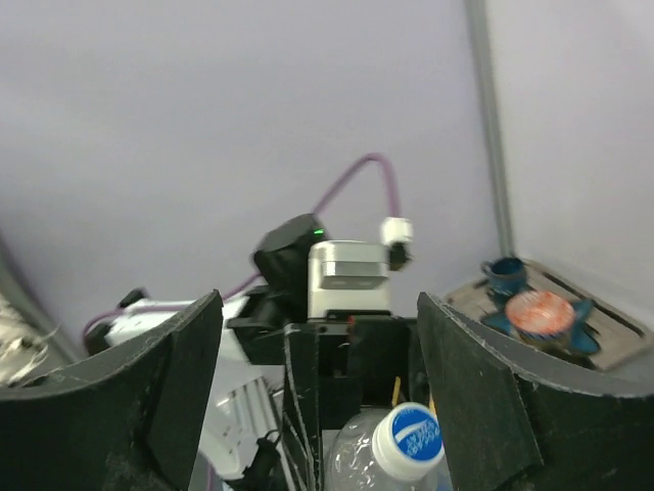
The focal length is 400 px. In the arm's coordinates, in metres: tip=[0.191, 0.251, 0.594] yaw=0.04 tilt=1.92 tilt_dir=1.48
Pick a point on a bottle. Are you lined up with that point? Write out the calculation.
Bottle: pixel (386, 450)
Going straight down, the gripper lands at: (377, 436)
Gap right in the picture ≈ 0.003 m
Gap up in the picture ≈ -0.007 m
Picture right, in the arm's axes = (cos(yaw), sin(yaw)) = (cos(0.04), sin(0.04)) = (0.999, 0.040)
Picture up, in the arm's axes = (-sin(yaw), cos(yaw)) = (-0.040, 0.999)
Move = gap right × picture right + gap up × picture up = 0.003 × (0.999, 0.040) + (-0.007) × (-0.040, 0.999) = (0.003, -0.007) m
New position = tip + move = (0.191, 0.251) + (0.003, -0.007) = (0.194, 0.244) m
Length of the move = √(0.003² + (-0.007)²) = 0.008 m
Lined up (within 0.02 m)? 0.008 < 0.02, so yes
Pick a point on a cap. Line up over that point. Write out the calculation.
Cap: pixel (407, 440)
Going straight down, the gripper lands at: (377, 436)
Gap right in the picture ≈ 0.013 m
Gap up in the picture ≈ -0.005 m
Picture right, in the arm's axes = (cos(yaw), sin(yaw)) = (cos(0.04), sin(0.04)) = (0.999, 0.040)
Picture up, in the arm's axes = (-sin(yaw), cos(yaw)) = (-0.040, 0.999)
Move = gap right × picture right + gap up × picture up = 0.013 × (0.999, 0.040) + (-0.005) × (-0.040, 0.999) = (0.013, -0.004) m
New position = tip + move = (0.191, 0.251) + (0.013, -0.004) = (0.204, 0.247) m
Length of the move = √(0.013² + (-0.004)²) = 0.014 m
Already lined up (within 0.02 m)? 0.014 < 0.02, so yes
